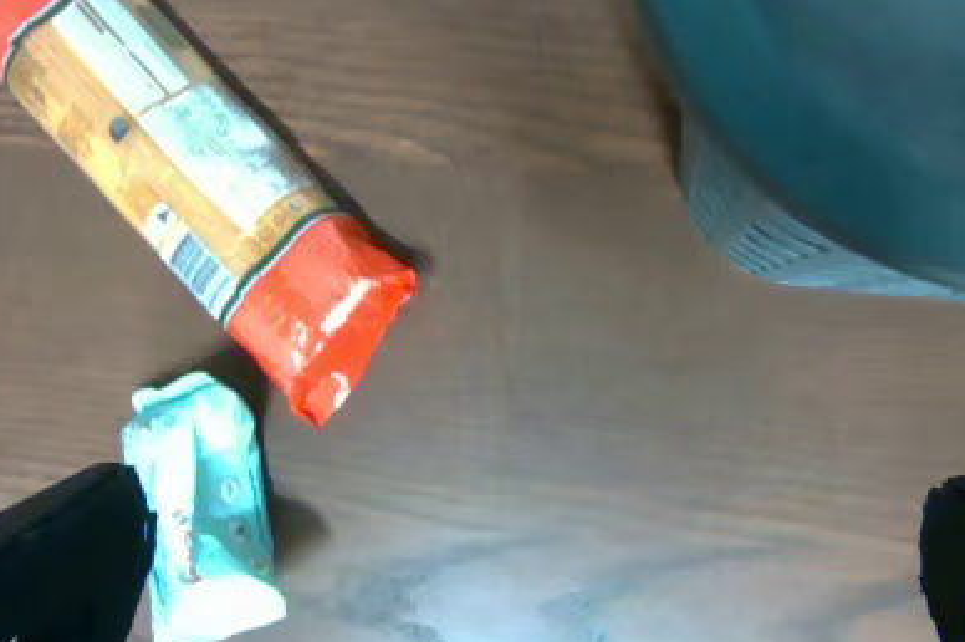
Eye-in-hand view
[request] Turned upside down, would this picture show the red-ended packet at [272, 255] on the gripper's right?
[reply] yes
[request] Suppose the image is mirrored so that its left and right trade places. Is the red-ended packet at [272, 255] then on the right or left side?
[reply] right
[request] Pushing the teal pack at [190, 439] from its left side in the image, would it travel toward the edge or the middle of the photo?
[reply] the middle
